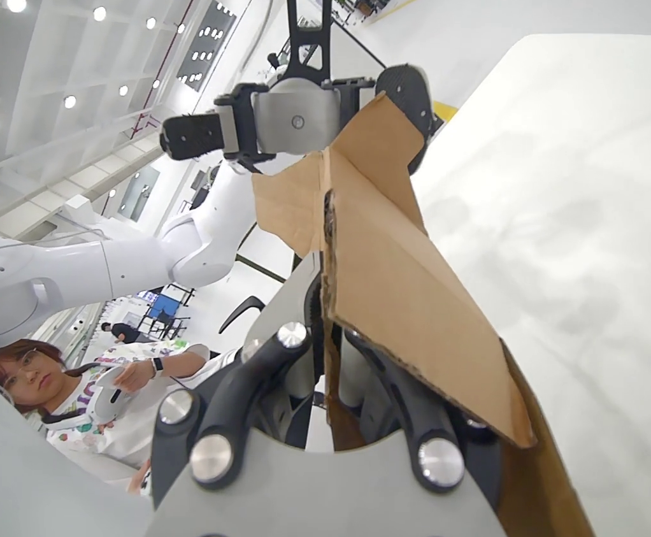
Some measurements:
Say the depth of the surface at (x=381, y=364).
79 mm
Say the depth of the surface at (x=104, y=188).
5309 mm
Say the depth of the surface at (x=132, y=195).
5716 mm
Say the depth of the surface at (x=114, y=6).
4111 mm
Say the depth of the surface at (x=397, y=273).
85 mm
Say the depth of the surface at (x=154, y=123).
5990 mm
